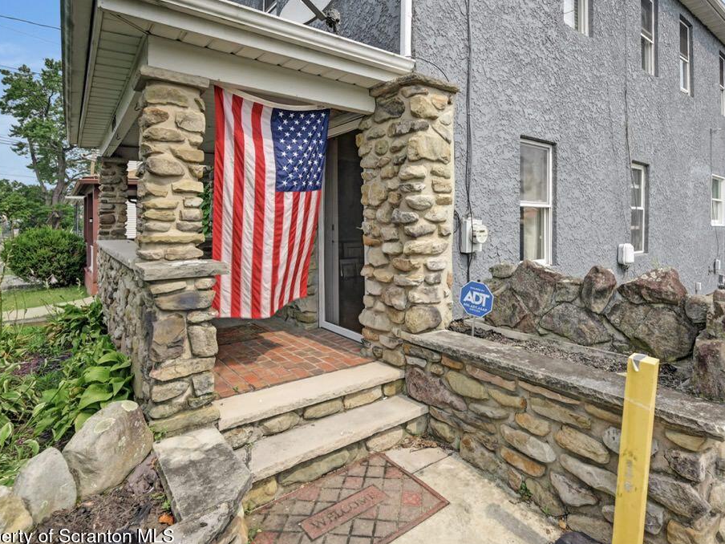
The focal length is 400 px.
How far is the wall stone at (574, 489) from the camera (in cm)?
198.2
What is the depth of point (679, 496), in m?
1.620
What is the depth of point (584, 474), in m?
1.859
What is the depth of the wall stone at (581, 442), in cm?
198.0
